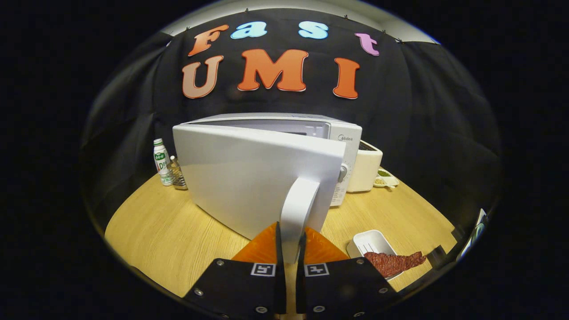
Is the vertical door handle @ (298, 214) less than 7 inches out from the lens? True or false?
true
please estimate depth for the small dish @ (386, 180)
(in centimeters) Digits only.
48.9
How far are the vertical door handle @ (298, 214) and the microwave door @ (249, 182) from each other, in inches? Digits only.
3.1
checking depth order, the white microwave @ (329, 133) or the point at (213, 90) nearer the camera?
white microwave @ (329, 133)
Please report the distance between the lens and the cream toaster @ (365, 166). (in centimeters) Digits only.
39.4
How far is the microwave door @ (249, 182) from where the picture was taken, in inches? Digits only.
6.4
